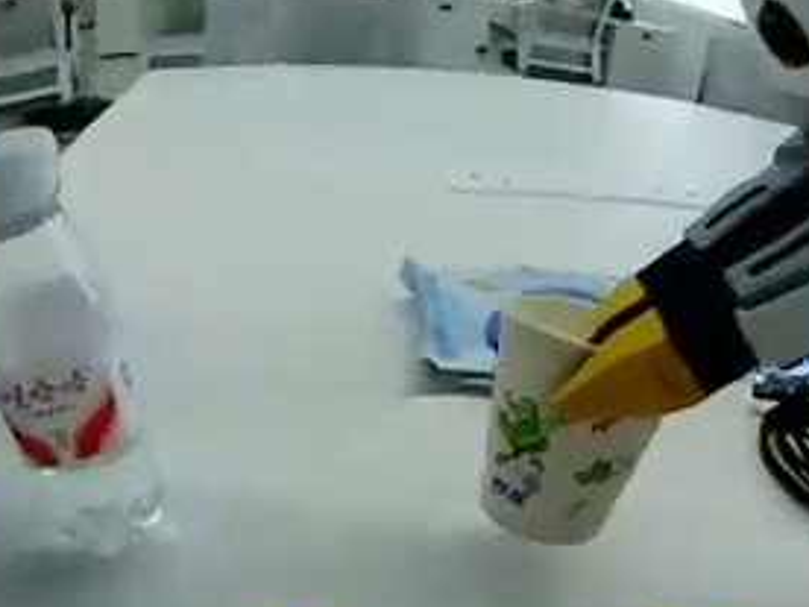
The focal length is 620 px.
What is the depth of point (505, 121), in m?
0.825
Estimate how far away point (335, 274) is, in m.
0.433
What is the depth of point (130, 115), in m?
0.692
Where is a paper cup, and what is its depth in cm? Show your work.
Position in the image: (555, 476)
Endpoints: (492, 412), (651, 434)
Apparent size = √((651 - 492)² + (434 - 412)²) = 161 px
Physical size ≈ 5.6 cm
Depth = focal length × physical size / apparent size = 620 × 5.6 / 161 = 21.6 cm
